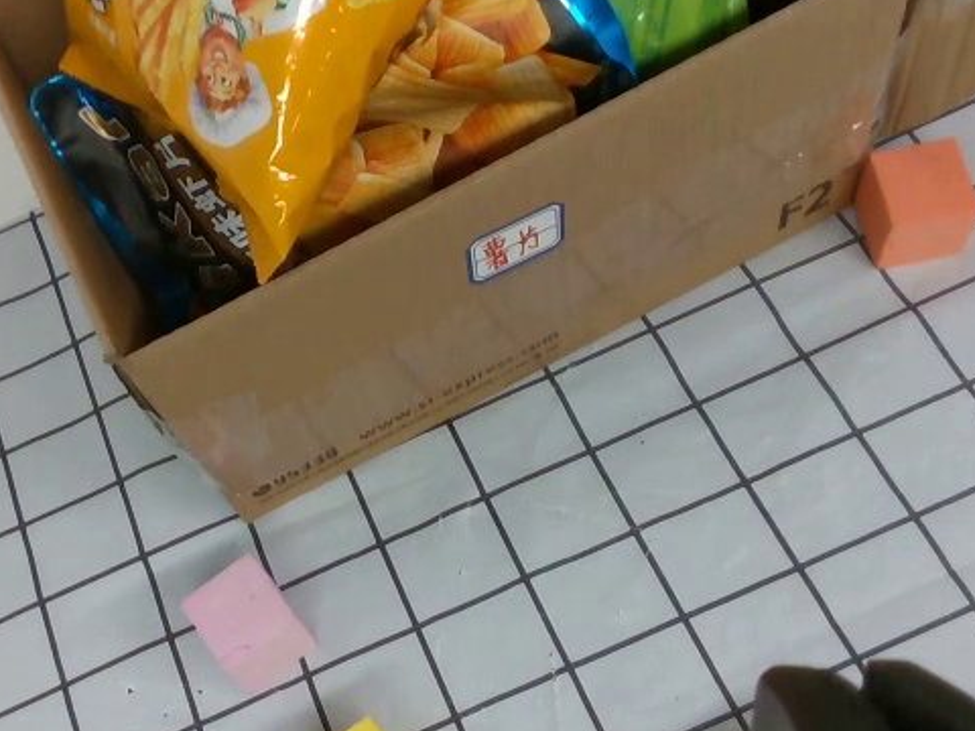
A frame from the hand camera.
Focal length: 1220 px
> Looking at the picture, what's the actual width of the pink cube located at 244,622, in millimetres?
33 millimetres
